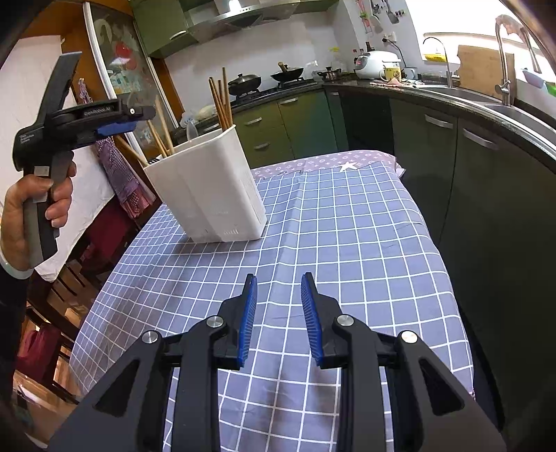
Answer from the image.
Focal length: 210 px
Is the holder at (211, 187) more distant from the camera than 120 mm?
Yep
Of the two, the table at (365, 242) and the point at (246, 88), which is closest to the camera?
It looks like the table at (365, 242) is nearer.
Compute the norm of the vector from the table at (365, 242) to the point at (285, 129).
Just about 1589 mm.
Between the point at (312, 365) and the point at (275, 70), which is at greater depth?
The point at (275, 70) is further.
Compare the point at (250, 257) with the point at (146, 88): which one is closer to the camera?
The nearer one is the point at (250, 257).
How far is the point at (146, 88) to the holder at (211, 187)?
About 1677 mm apart.
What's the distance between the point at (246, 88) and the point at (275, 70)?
That's roughly 478 mm.
